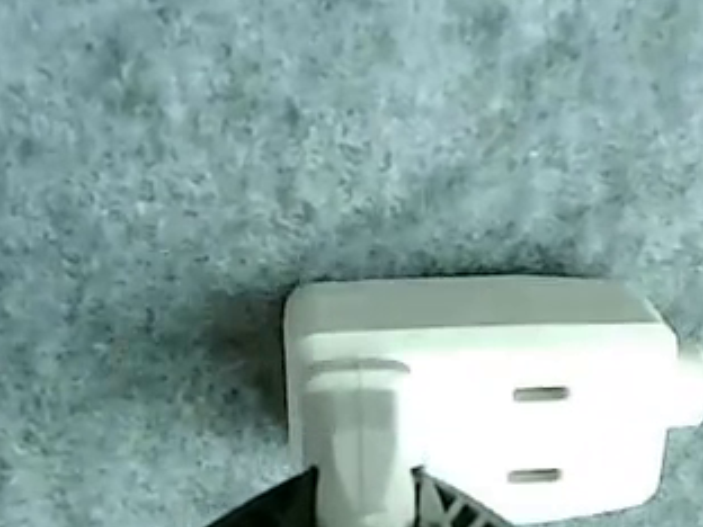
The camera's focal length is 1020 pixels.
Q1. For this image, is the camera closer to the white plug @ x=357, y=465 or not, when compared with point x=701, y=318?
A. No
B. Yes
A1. B.

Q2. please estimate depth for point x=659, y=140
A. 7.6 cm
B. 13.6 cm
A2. B.

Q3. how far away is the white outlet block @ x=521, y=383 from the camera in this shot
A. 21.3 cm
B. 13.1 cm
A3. B.

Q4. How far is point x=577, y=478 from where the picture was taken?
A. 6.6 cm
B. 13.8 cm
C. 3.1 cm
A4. B.

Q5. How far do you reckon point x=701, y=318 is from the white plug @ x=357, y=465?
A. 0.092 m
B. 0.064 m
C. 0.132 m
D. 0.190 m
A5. B.

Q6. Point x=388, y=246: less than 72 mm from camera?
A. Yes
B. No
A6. B.

